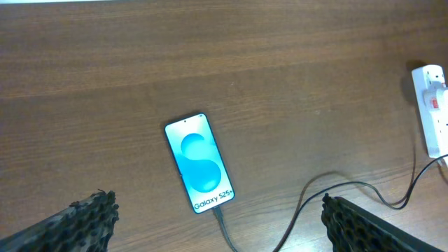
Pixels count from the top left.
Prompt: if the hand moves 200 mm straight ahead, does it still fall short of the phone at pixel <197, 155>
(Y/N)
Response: Y

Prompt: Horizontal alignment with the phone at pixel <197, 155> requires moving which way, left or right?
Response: left

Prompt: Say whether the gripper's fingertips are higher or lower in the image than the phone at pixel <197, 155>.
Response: lower

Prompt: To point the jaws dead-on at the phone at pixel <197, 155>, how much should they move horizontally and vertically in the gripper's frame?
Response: left: 46 mm, down: 140 mm

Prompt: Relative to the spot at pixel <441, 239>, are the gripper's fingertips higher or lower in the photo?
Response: higher

